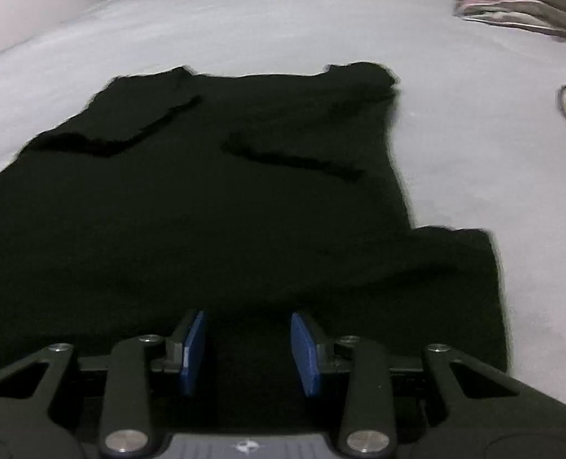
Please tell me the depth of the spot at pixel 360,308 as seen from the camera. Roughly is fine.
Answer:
Maybe 17 centimeters.
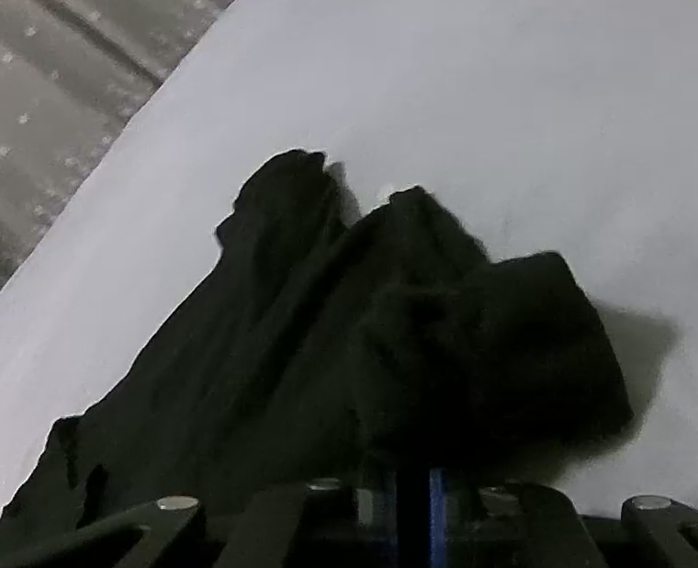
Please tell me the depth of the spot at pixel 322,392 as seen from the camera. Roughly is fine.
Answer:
Maybe 19 centimeters.
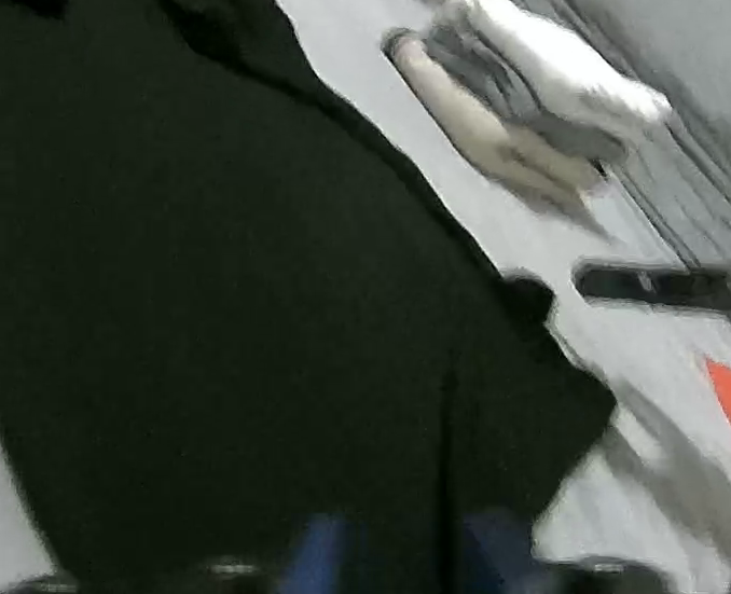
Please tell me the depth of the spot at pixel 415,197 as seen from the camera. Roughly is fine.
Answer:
Maybe 50 centimeters.
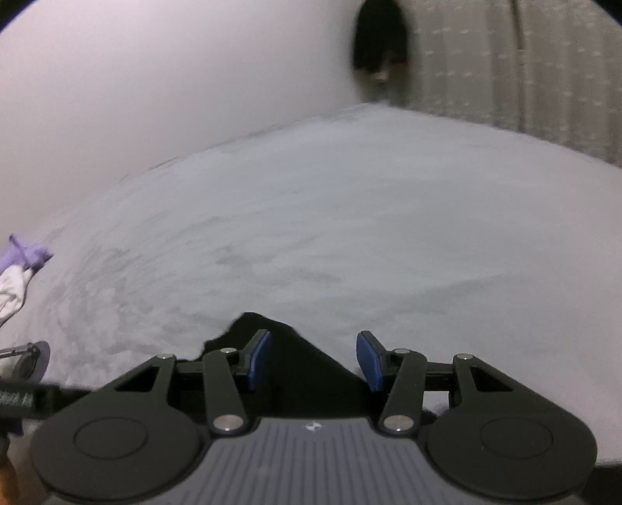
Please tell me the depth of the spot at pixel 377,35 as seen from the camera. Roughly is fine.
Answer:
Maybe 164 centimeters.
